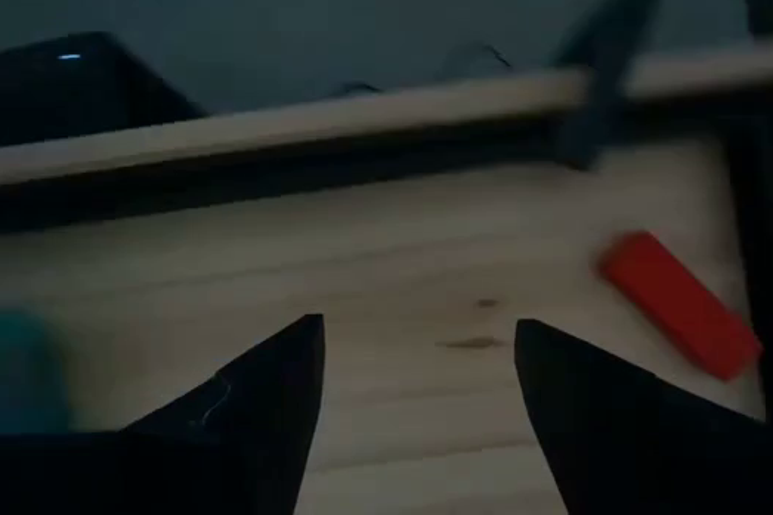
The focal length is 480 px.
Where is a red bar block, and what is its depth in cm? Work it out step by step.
Pixel: (711, 335)
Opposite edges: (617, 243), (744, 367)
Apparent size = sqrt((744 - 617)^2 + (367 - 243)^2) = 177 px
Physical size: about 8.0 cm
Depth = focal length * physical size / apparent size = 480 * 8.0 / 177 = 21.7 cm
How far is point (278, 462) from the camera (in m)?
0.074
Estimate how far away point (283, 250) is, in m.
0.231
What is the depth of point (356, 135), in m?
0.219
